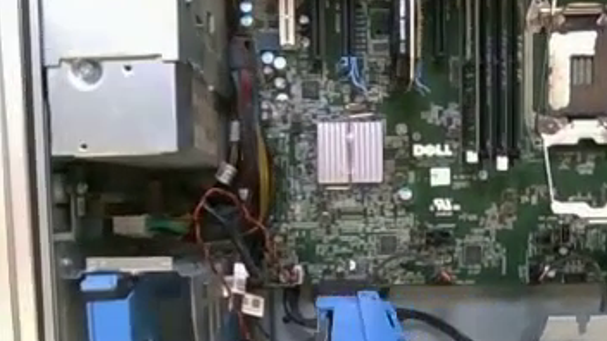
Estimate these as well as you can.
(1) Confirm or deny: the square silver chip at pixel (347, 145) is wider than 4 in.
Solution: no
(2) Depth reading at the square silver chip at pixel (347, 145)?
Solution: 18.1 in
